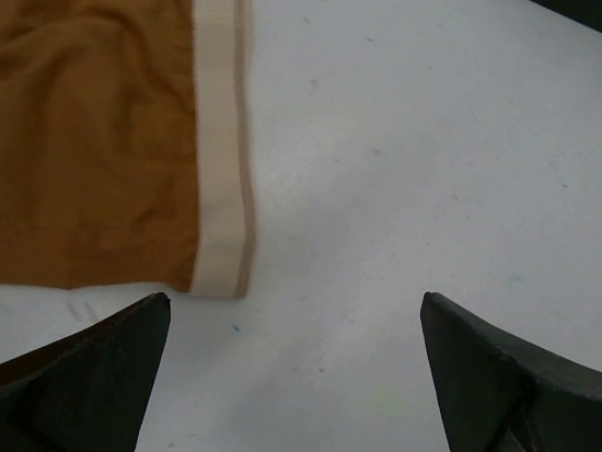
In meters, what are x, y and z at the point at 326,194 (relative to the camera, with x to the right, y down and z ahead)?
(0.018, -0.022, 0.300)

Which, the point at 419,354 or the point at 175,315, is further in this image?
the point at 419,354

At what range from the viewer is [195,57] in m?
0.288

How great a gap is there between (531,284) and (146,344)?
0.303 meters

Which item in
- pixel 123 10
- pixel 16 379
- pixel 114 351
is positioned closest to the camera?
pixel 16 379

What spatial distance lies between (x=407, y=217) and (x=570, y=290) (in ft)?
0.509

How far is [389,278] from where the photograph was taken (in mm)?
303

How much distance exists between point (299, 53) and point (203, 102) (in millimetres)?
80

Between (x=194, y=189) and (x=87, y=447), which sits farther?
(x=194, y=189)

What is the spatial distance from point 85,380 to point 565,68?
42.2 cm

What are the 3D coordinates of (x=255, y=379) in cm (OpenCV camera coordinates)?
(-2.9, 9.8, 27.5)

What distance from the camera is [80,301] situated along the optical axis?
0.851 feet

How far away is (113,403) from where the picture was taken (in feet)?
0.351

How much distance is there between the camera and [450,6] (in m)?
0.342

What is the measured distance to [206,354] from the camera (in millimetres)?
271

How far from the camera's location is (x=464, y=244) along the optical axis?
31.9 cm

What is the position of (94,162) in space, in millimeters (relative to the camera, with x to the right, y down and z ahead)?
(-122, -38, 256)

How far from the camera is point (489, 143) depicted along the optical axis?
334mm

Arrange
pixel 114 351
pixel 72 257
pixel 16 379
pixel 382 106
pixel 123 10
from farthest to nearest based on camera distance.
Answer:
pixel 382 106
pixel 123 10
pixel 72 257
pixel 114 351
pixel 16 379

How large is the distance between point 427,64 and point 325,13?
0.088 metres

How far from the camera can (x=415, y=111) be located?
12.72 inches

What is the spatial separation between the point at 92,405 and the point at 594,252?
38.5 centimetres

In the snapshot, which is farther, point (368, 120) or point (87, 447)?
point (368, 120)
